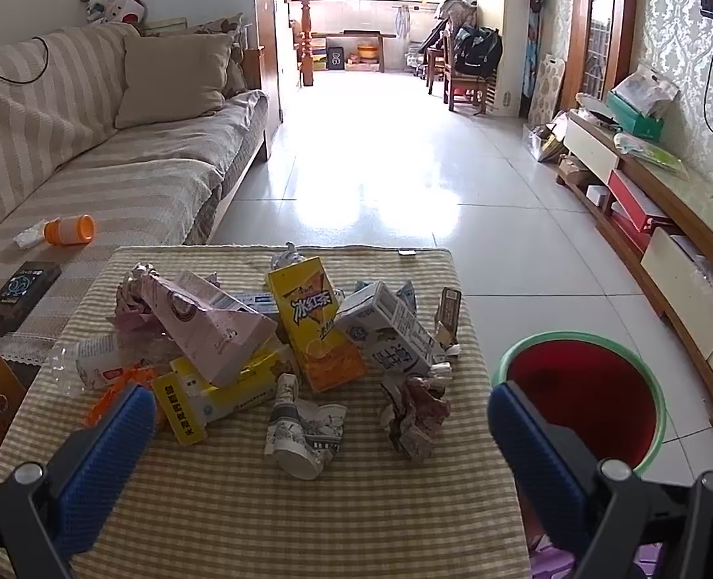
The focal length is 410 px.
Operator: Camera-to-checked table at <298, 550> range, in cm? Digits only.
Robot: 28
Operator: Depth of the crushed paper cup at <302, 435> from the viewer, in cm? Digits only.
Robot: 32
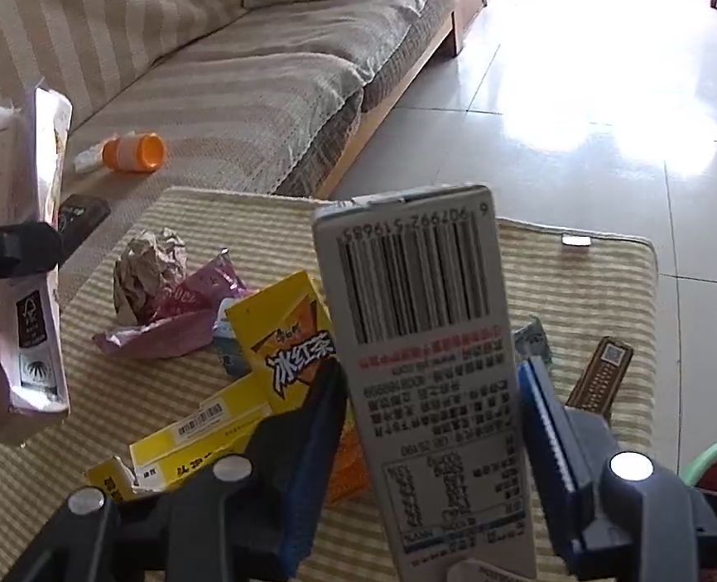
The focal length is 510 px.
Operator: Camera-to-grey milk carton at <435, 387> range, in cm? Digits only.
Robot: 10
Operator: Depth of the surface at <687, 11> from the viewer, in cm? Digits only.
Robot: 192
